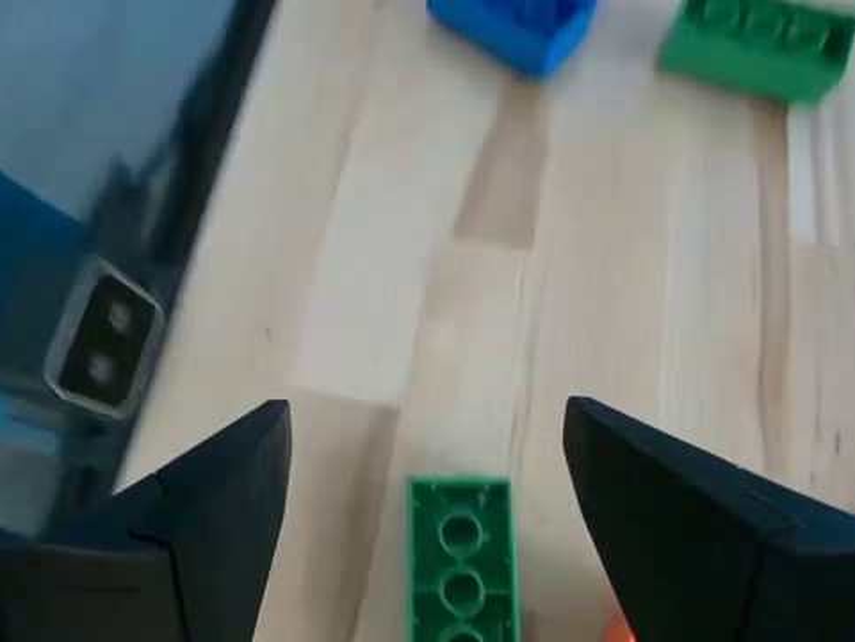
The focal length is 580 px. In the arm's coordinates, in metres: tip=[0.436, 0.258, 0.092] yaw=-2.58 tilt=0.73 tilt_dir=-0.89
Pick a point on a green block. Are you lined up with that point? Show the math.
Green block: at (462, 516)
Spot straight below the gripper: (438, 469)
Error right in the picture ≈ 0.008 m
Error up in the picture ≈ -0.014 m
Picture right, in the arm's axes = (cos(yaw), sin(yaw)) = (cos(-2.58), sin(-2.58)) = (-0.846, -0.533)
Picture up, in the arm's axes = (-sin(yaw), cos(yaw)) = (0.533, -0.846)
Move = error right * picture right + error up * picture up = 0.008 * (-0.846, -0.533) + (-0.014) * (0.533, -0.846) = (-0.014, 0.008) m
Target = tip + move = (0.436, 0.258) + (-0.014, 0.008) = (0.422, 0.266) m
Distance to move = sqrt((-0.014)^2 + 0.008^2) = 0.016 m
Lined up (within 0.02 m)? 0.016 < 0.02, so yes
